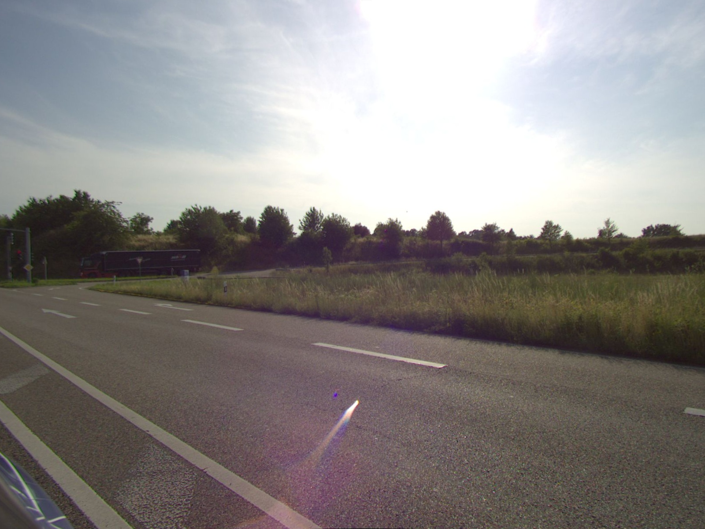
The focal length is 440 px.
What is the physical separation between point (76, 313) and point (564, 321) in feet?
53.9

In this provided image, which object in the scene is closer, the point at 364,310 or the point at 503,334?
the point at 503,334

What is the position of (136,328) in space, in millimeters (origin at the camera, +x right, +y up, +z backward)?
(-5636, -1618, -11746)

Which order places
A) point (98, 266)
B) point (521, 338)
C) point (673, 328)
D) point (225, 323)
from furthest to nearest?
point (98, 266) → point (225, 323) → point (521, 338) → point (673, 328)

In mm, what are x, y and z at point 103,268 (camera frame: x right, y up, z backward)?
(-36039, -619, -65255)

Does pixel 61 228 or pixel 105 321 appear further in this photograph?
pixel 61 228

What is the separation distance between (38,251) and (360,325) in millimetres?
76219

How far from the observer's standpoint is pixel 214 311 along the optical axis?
17.2 m

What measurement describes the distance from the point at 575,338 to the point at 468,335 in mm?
2364

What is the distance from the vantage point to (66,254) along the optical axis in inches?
2826

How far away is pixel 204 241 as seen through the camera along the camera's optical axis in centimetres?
8107

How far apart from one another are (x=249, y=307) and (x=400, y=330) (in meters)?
8.33

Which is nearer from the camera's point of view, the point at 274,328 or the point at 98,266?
the point at 274,328

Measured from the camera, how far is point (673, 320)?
7.27m

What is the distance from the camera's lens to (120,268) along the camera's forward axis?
65.9 m

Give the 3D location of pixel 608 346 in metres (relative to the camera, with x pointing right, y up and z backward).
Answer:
(4.64, -1.44, -7.79)

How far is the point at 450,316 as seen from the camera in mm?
10569

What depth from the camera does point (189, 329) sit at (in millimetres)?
11131

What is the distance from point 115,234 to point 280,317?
2735 inches

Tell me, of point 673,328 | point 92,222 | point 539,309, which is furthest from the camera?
point 92,222

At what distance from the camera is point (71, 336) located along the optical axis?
1015 centimetres

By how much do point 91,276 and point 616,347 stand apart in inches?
2760

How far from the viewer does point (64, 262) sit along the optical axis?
231 ft
